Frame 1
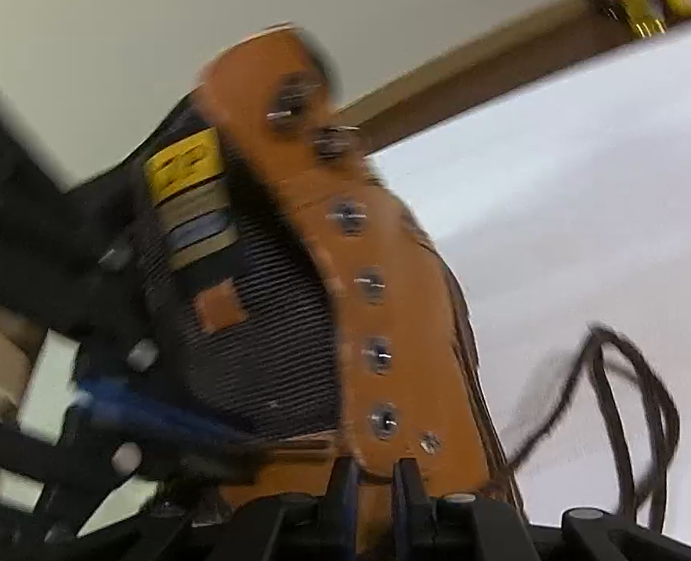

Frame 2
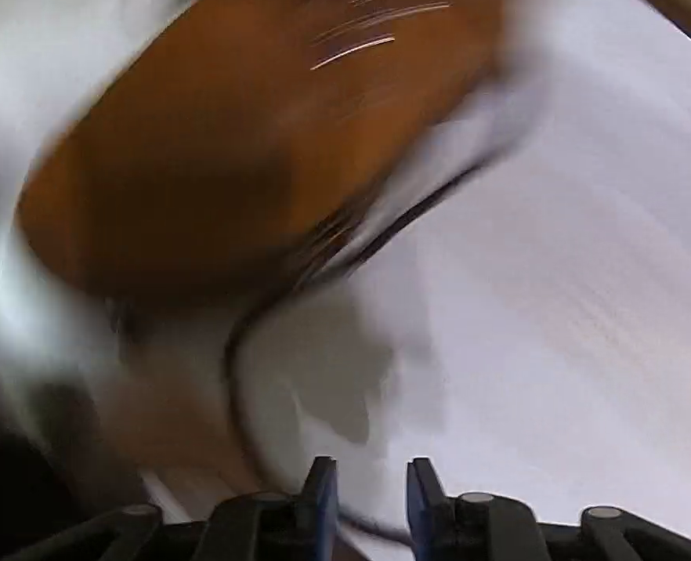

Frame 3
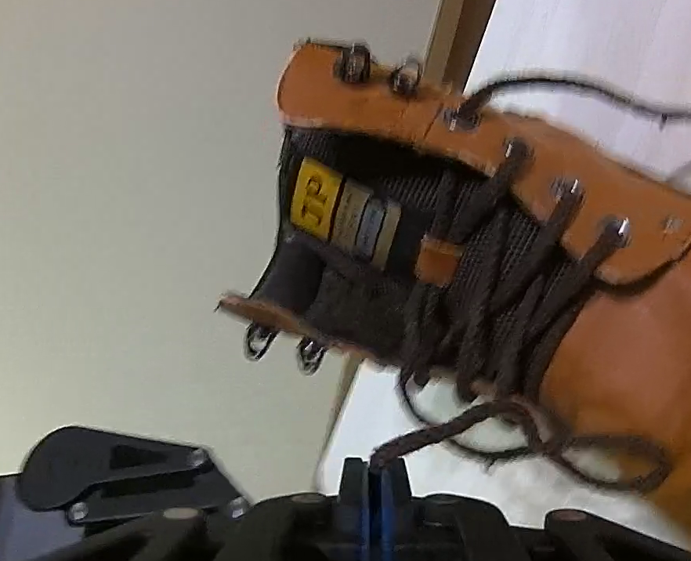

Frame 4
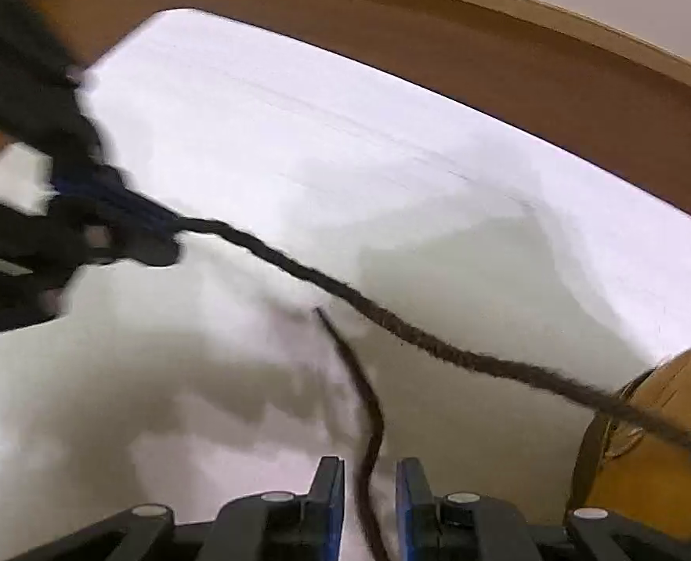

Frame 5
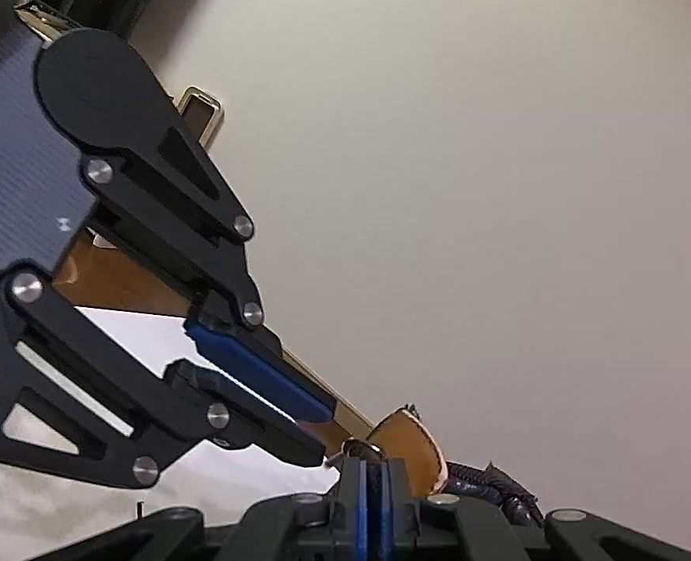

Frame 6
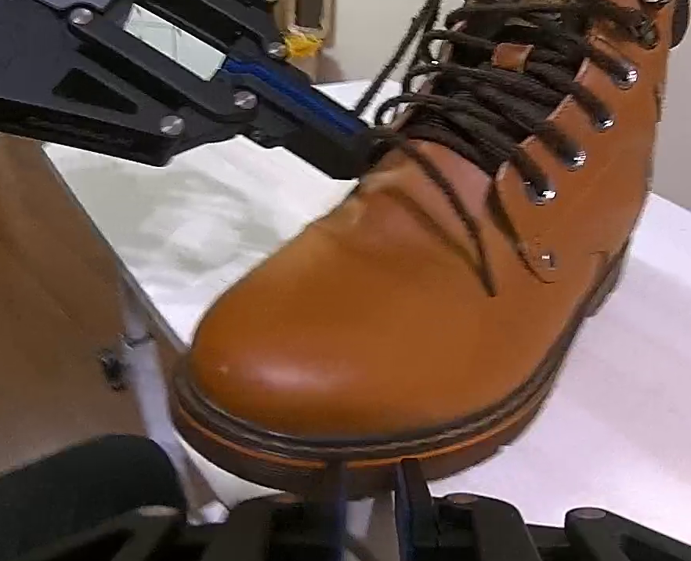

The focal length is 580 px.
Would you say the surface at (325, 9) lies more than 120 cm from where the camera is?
Yes.
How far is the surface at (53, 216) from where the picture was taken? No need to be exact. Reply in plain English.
The surface at (53, 216) lies at roughly 201 cm from the camera.
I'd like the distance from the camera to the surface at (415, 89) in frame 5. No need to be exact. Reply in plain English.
The surface at (415, 89) in frame 5 has a depth from the camera of 187 cm.
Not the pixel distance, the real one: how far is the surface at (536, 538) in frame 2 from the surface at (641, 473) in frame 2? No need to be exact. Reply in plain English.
The estimated distance from the surface at (641, 473) in frame 2 to the surface at (536, 538) in frame 2 is 15 cm.
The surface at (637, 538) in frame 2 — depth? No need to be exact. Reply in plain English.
The surface at (637, 538) in frame 2 sits 7 cm from the camera.
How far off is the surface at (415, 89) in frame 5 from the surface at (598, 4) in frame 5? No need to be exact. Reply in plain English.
Measured point to point, the surface at (598, 4) in frame 5 and the surface at (415, 89) in frame 5 are 68 cm apart.
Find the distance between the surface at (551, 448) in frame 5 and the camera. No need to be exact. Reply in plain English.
The estimated depth of the surface at (551, 448) in frame 5 from the camera is 165 cm.
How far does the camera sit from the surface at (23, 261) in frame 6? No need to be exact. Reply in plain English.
Measured from the camera, the surface at (23, 261) in frame 6 is 178 cm away.
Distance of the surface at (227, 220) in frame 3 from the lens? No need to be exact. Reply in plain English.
The surface at (227, 220) in frame 3 has a depth from the camera of 174 cm.
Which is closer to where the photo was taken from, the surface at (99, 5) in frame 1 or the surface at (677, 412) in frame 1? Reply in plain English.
When the surface at (99, 5) in frame 1 and the surface at (677, 412) in frame 1 are compared by distance to the camera, the closer is the surface at (677, 412) in frame 1.
